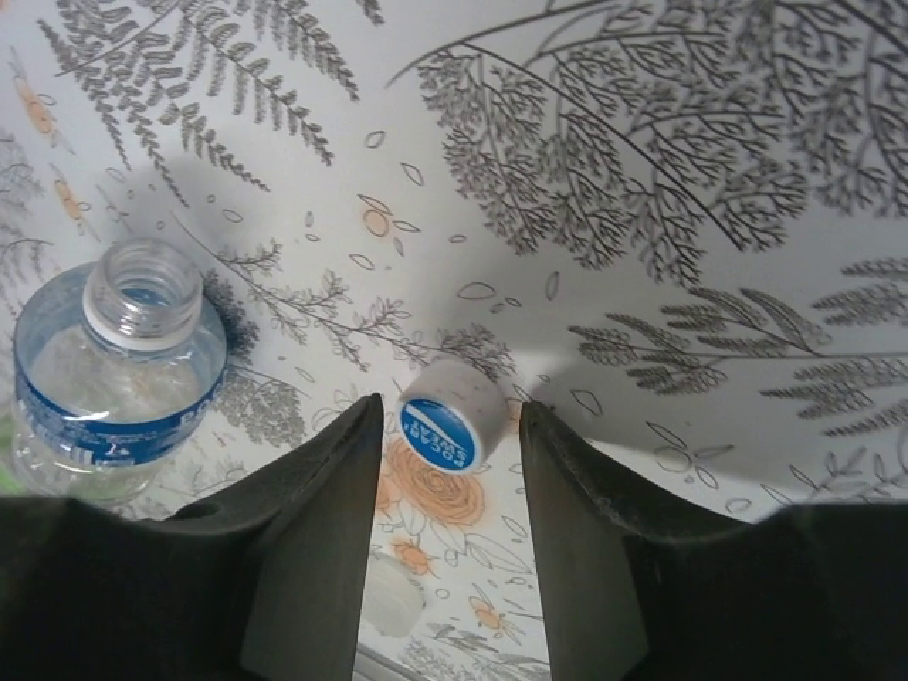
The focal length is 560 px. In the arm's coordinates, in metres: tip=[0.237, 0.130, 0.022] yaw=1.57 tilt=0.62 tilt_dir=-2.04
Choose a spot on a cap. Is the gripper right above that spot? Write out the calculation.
Cap: pixel (447, 419)
Going straight down, the gripper lands at: (450, 409)
Error right in the image ≈ 0.001 m
Error up in the image ≈ 0.000 m
Image right, in the arm's axes = (cos(yaw), sin(yaw)) = (cos(1.57), sin(1.57)) = (0.001, 1.000)
Image up, in the arm's axes = (-sin(yaw), cos(yaw)) = (-1.000, 0.001)
Move = error right × image right + error up × image up = 0.001 × (0.001, 1.000) + 0.000 × (-1.000, 0.001) = (0.000, 0.001) m
New position = tip + move = (0.237, 0.130) + (0.000, 0.001) = (0.237, 0.131) m
Length of the move = √(0.000² + 0.001²) = 0.001 m
Lined up (within 0.02 m)? 0.001 < 0.02, so yes
